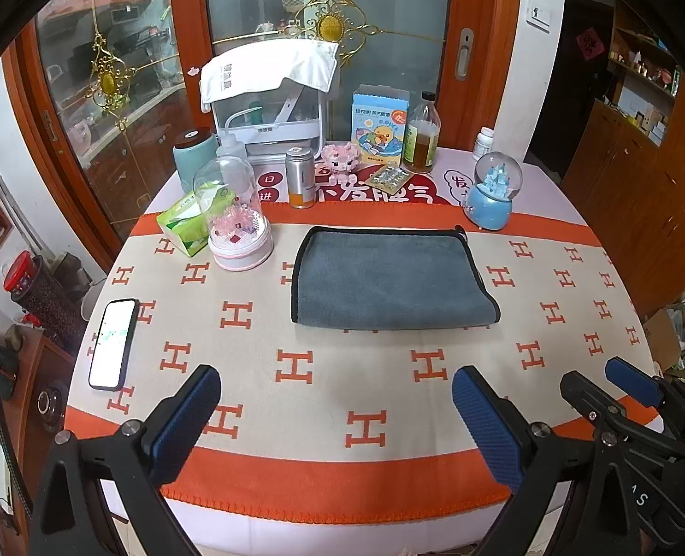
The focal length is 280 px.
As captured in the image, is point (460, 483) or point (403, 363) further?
point (403, 363)

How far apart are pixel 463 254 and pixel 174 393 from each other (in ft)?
1.596

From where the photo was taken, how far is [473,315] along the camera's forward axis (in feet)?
1.197

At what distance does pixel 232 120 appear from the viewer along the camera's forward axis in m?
0.524

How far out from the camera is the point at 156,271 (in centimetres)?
42.7

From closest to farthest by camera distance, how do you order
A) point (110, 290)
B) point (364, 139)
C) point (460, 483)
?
point (460, 483) → point (110, 290) → point (364, 139)

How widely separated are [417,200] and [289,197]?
0.260 meters

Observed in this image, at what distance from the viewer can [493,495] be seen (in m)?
0.231

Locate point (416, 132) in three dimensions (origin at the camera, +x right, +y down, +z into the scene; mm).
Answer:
(163, -317, 547)

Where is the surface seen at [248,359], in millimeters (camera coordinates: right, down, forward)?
(-121, 105, 341)

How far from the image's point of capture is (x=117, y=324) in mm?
347

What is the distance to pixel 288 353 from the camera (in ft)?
1.150

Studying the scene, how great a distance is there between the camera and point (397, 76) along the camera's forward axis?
62.5 centimetres

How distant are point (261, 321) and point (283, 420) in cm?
14.0

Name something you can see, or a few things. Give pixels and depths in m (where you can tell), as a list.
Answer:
- glass dome (239, 216)
- white appliance (271, 101): 0.523 m
- phone (114, 343): 0.328 m
- grey towel (388, 278): 0.415 m
- orange-and-cream tablecloth (358, 391): 0.322 m

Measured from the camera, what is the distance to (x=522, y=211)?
56.8 cm

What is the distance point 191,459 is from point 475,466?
1.122ft
